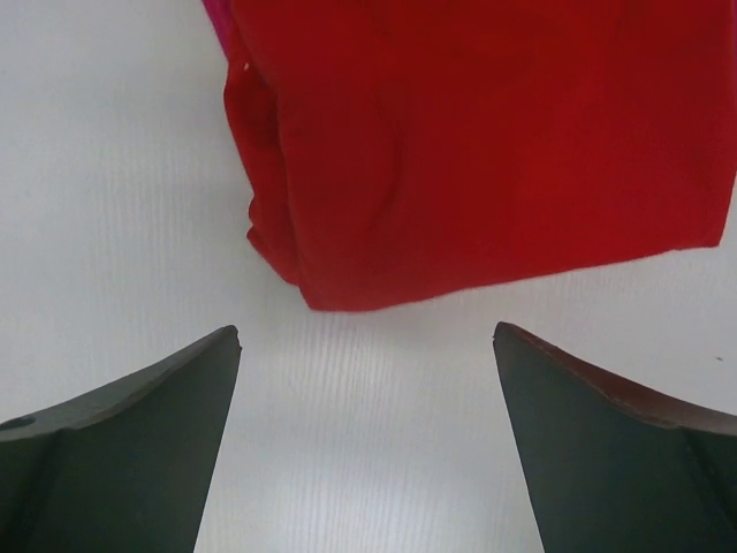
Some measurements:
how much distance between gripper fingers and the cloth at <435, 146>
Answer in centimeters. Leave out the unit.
9.1

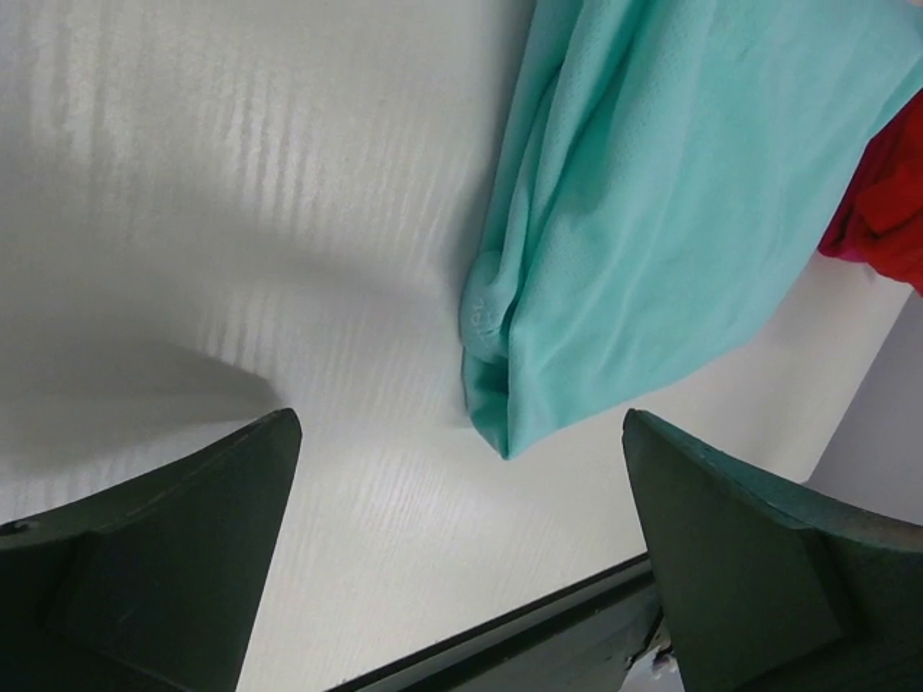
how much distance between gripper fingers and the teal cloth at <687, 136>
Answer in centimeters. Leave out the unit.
11.0

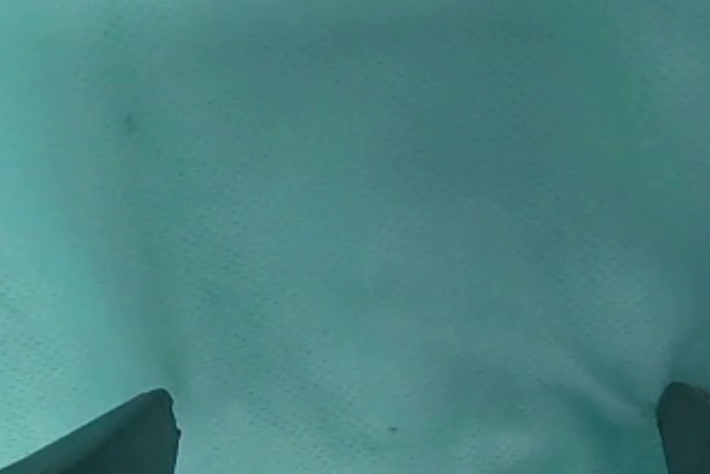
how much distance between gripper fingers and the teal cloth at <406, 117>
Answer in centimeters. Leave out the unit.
5.0

